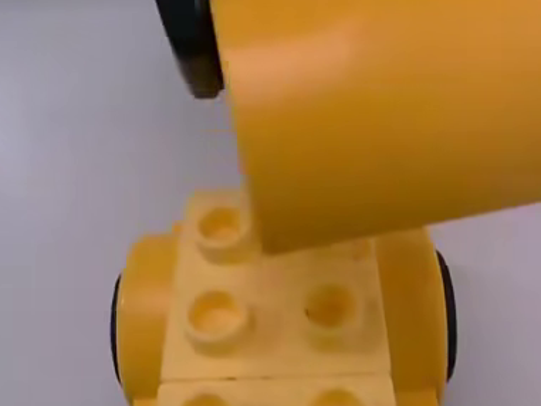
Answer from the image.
Q1. how far away is the surface at (141, 203) from the camera in this shot
1: 0.154 m 2: 0.092 m
A1. 1

Q2. How far off is the surface at (58, 234) from whoever took this picture?
1: 0.484 m 2: 0.149 m 3: 0.269 m 4: 0.083 m
A2. 2

Q3. Relative to the surface at (496, 382), how far back does the surface at (40, 203) sit?
1: 0.022 m 2: 0.047 m 3: 0.010 m
A3. 2

Q4. Distance of the surface at (37, 173) relative to the surface at (105, 260)?
1: 0.072 m 2: 0.120 m 3: 0.043 m
A4. 3

Q5. Is it the surface at (105, 260) or the surface at (37, 173) that's closer to the camera?
1: the surface at (37, 173) 2: the surface at (105, 260)
A5. 2

